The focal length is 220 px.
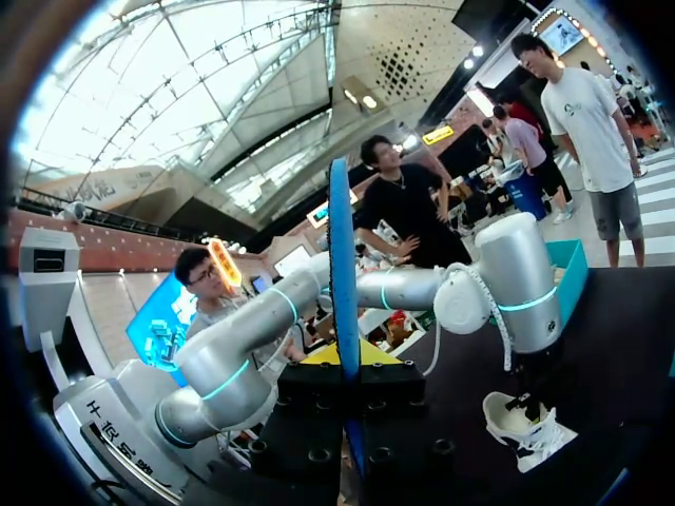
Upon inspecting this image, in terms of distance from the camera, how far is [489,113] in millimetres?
4039

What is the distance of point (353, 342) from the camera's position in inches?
3.36

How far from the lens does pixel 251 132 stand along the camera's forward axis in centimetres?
426.6

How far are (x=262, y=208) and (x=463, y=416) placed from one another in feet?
23.576

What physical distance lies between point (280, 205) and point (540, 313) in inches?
285.04

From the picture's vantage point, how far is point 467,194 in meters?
4.261

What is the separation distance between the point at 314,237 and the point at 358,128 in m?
3.814

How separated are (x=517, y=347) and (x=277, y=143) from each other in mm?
6403

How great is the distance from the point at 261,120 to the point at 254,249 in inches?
173.22

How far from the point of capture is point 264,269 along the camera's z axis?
691.0 centimetres

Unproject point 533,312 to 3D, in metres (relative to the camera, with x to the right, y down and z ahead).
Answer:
(0.228, 0.067, 0.206)

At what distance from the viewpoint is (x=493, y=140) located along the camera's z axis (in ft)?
8.712

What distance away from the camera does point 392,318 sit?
2.440m

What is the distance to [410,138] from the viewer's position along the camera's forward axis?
5.690 meters

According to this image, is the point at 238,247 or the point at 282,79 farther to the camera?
the point at 238,247

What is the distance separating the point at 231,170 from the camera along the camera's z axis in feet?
15.554

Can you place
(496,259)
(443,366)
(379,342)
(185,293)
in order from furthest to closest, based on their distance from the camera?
(379,342) > (185,293) > (443,366) > (496,259)

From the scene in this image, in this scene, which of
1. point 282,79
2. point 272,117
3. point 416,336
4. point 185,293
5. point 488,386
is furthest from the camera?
point 272,117

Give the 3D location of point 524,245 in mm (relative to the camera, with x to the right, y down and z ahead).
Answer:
(209, -17, 210)

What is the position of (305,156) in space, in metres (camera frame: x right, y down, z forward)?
(-1.443, -3.153, 6.190)

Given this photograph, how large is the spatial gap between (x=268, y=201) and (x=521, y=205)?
6.573 meters

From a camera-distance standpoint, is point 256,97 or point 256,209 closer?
point 256,97

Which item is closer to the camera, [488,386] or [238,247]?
[488,386]
